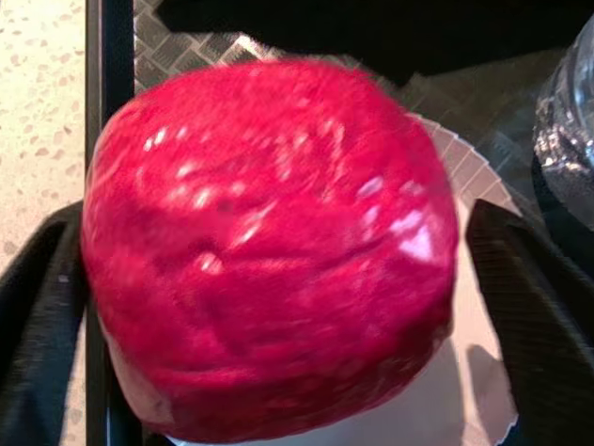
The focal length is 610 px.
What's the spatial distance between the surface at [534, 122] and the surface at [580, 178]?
around 0.029 m

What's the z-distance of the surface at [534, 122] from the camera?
around 0.203 m

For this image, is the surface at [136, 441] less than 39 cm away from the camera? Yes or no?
yes

